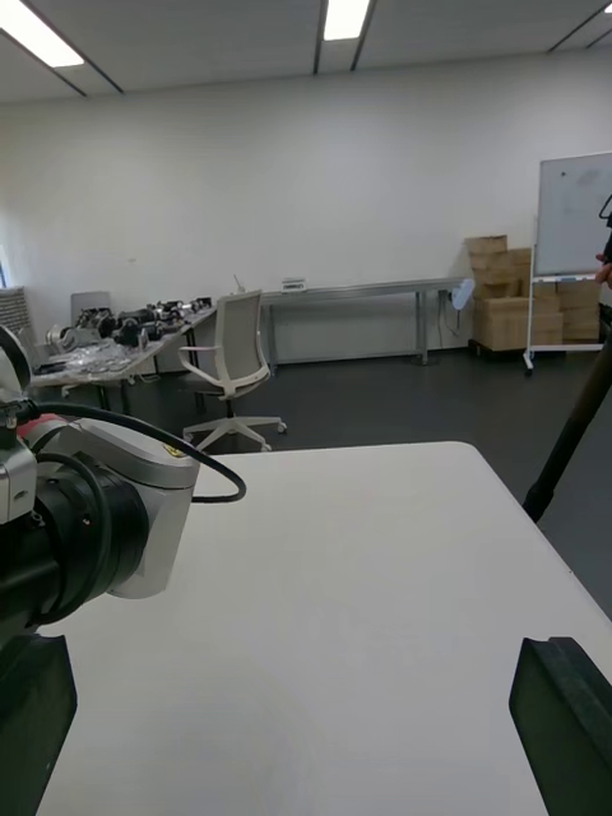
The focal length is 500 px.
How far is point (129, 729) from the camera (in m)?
0.480
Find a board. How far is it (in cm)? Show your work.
Pixel: (570, 231)
Opposite edges: (570, 273), (577, 157)
Size in the image = sqrt((577 - 570)**2 + (273 - 157)**2) = 116 px
True size ~ 91.9 cm
Depth = focal length * true size / size in the image = 500 * 91.9 / 116 = 396.1 cm
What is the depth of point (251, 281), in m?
5.134
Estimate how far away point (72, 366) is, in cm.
266.7
